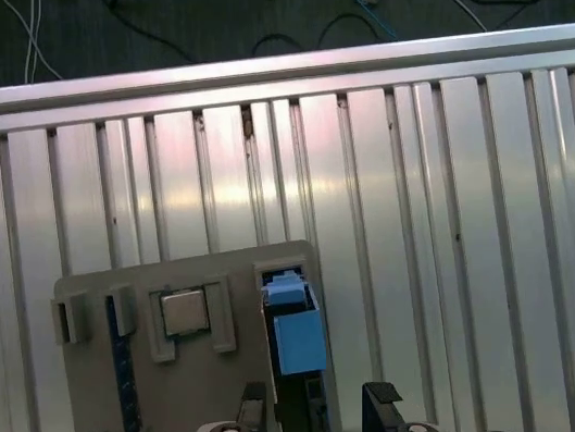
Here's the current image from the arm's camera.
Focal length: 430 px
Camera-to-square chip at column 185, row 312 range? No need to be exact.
roughly 33cm
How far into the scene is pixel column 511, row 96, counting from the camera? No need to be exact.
roughly 37cm
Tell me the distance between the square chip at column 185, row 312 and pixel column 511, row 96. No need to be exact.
roughly 32cm
